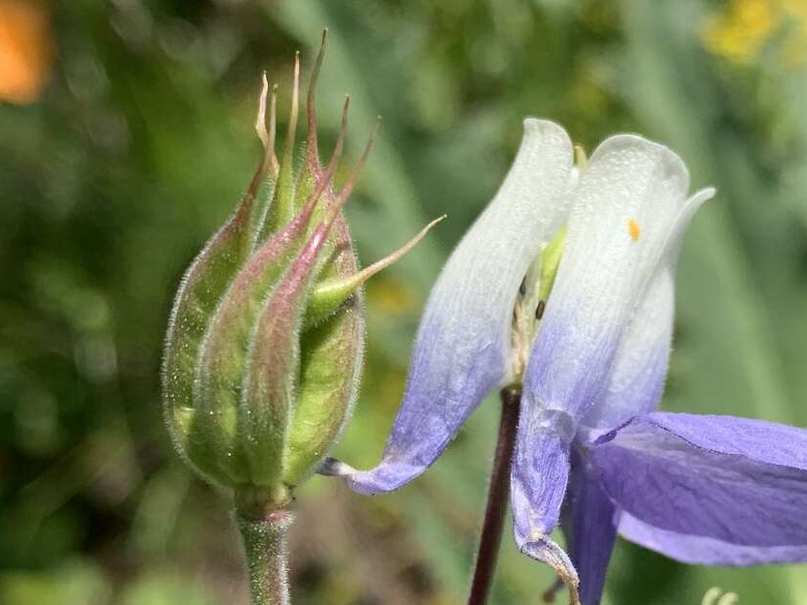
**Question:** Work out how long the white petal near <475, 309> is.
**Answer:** Approximately 2.5 cm.

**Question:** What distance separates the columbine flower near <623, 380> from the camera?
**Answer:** The depth is 13.6 cm.

